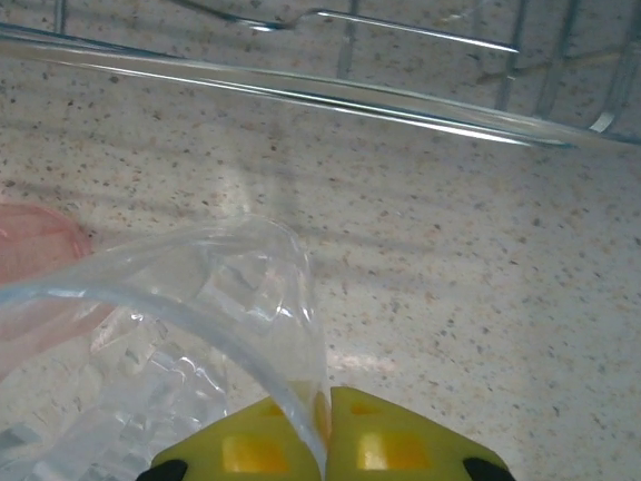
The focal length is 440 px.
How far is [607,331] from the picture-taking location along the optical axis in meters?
0.214

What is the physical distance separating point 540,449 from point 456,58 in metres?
0.201

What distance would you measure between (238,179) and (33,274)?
4.20 inches

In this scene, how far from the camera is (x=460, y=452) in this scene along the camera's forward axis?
64 mm

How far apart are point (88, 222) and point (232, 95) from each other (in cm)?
9.1

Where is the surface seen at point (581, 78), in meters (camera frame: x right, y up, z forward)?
(0.115, 0.071, 0.193)

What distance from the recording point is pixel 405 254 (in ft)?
0.680

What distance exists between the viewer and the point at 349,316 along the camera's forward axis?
213mm

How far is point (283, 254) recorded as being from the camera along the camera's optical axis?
8.11 inches

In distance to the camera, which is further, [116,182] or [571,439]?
[571,439]

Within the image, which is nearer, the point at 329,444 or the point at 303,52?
the point at 329,444

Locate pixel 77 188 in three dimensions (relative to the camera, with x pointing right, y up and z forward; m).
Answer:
(-0.114, 0.024, 0.202)

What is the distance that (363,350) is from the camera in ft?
0.710

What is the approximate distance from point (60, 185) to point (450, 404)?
8.62 inches

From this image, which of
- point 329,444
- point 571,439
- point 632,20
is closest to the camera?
point 329,444

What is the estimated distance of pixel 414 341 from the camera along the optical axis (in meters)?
0.215

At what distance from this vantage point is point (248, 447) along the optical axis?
0.230 feet

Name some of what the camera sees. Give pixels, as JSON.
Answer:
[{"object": "clear plastic tumbler", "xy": [183, 313]}]
